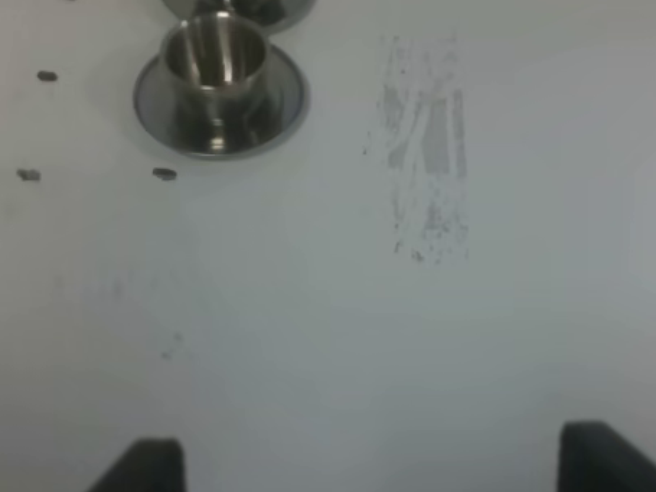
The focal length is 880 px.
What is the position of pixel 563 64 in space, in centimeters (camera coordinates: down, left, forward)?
(-10.7, -13.9, 52.1)

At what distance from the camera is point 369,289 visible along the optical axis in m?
0.425

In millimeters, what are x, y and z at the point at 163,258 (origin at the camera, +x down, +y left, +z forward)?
(6, 81, 435)

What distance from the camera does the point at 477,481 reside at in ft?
1.209

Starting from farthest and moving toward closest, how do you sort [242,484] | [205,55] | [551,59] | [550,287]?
[551,59]
[205,55]
[550,287]
[242,484]

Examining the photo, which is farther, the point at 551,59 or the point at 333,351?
the point at 551,59

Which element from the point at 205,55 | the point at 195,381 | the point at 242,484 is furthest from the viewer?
the point at 205,55

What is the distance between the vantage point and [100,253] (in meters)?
0.437

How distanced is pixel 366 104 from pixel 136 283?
0.168 meters

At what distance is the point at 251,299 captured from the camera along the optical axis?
0.421 metres

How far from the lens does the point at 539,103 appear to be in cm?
50.2

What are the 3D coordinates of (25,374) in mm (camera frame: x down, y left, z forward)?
(58, 136, 398)

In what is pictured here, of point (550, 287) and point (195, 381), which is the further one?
point (550, 287)

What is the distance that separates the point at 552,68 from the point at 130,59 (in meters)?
0.249

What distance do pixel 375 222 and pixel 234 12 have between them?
0.171 meters

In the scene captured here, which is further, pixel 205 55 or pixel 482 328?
pixel 205 55

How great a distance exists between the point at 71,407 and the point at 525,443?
0.651 feet

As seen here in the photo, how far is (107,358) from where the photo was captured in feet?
1.320

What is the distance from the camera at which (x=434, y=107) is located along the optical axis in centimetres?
49.9

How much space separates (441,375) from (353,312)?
52mm

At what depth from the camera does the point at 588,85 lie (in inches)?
20.10

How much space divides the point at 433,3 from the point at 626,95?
0.133 meters

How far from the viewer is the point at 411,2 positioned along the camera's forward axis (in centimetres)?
55.4
